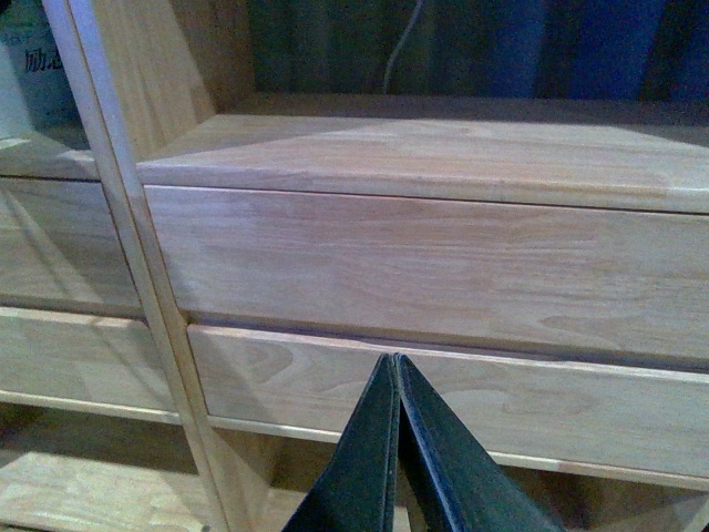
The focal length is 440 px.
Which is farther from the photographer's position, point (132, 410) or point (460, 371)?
point (132, 410)

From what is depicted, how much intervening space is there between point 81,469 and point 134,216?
891 millimetres

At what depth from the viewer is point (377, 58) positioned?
650 millimetres

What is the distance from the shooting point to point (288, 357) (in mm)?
458

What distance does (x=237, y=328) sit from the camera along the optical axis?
18.09 inches

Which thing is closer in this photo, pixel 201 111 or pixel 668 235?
pixel 668 235

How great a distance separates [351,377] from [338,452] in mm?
399

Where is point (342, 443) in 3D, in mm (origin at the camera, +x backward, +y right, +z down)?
(-70, -2, 27)

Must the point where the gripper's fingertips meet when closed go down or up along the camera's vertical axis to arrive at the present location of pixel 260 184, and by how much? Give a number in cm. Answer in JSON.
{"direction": "up", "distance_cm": 9.1}

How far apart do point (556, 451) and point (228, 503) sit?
474mm

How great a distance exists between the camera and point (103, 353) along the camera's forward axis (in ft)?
1.677

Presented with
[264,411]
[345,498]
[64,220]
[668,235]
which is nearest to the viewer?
[345,498]

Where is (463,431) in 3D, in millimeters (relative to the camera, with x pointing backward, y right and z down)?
(-74, 18, 27)

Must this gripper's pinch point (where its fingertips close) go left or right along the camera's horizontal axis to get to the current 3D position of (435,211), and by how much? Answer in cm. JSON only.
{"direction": "right", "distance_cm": 5.4}

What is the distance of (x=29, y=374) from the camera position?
0.558 meters

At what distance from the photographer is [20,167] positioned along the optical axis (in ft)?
1.257

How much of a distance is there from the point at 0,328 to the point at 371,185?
483 mm

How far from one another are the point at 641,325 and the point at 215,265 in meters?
0.374

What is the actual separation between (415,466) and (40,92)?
1.756 ft

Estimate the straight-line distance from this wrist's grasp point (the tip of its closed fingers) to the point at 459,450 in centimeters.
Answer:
3.3

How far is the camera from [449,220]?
340 mm

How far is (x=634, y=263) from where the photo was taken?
1.105ft

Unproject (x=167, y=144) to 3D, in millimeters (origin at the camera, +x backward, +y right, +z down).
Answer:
(-404, -172, -117)

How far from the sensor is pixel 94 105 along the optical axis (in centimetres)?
33.3

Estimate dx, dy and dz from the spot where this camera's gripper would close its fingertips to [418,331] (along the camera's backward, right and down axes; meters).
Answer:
(-0.317, 0.052, 0.035)

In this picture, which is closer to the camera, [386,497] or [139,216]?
[386,497]

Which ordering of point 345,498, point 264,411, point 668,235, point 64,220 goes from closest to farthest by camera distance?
1. point 345,498
2. point 668,235
3. point 64,220
4. point 264,411
